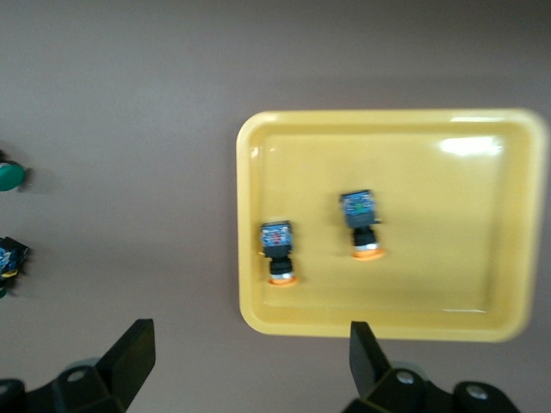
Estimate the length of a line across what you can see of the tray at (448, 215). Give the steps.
True size ≈ 26.4 cm
Edge pixels: (391, 111), (391, 337)
Size in pixels = 337 - 111 = 226 px
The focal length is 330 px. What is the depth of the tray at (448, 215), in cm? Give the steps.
Distance from the camera = focal length · true size / size in pixels = 330 · 26.4 / 226 = 38.5 cm
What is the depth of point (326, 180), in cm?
40.2
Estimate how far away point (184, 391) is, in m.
0.454
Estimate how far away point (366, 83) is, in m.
0.381
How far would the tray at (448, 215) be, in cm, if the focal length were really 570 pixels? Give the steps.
Distance from the camera = focal length · true size / size in pixels = 570 · 26.4 / 226 = 66.6 cm
